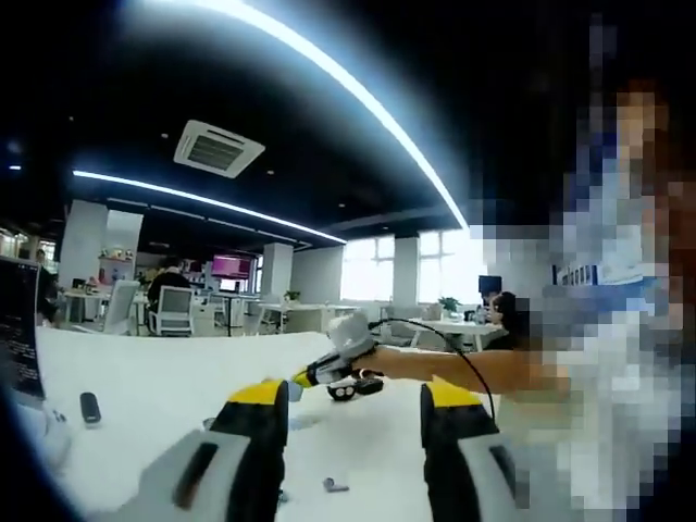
Need to know the nearer one: the point at (469, 293) or the point at (530, 280). point at (530, 280)
What's the distance from my viewpoint to the point at (454, 293)? [m] Number only. 4.28
Q: distance between the point at (469, 293) and the point at (454, 293)? [m] Number only. 0.32
